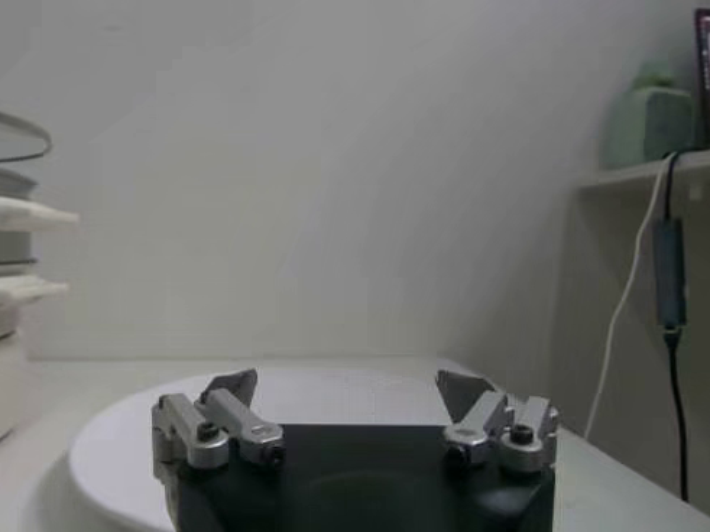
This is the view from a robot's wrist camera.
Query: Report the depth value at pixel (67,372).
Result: about 23.1 inches
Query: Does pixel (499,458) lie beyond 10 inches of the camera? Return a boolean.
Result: false
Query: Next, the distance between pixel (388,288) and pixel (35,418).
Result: about 19.6 inches
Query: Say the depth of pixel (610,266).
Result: about 33.7 inches
